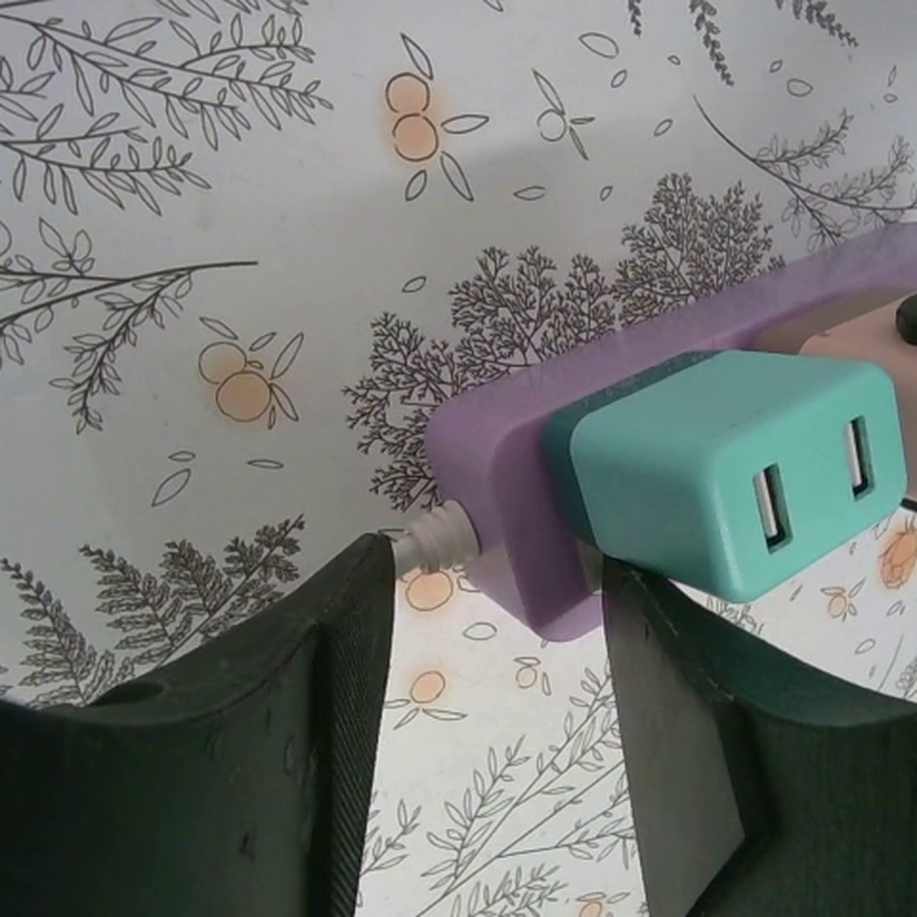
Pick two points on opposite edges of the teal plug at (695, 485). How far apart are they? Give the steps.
True size ≈ 5.5 cm
Endpoints: (579, 538), (895, 397)
Size in the image = √((895 − 579)² + (538 − 397)²) = 346 px
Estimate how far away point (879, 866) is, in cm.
4.8
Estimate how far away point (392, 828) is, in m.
0.18
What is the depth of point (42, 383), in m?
0.13
